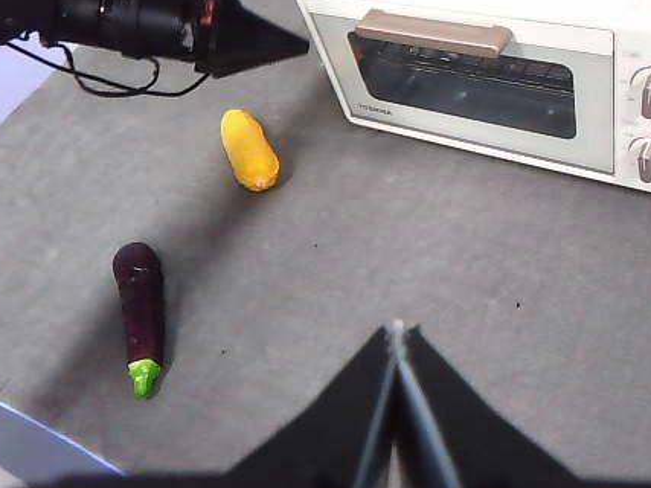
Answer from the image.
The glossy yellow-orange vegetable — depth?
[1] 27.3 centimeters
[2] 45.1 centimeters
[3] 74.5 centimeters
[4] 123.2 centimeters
3
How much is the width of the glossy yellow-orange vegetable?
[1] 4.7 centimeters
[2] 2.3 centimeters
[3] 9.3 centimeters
1
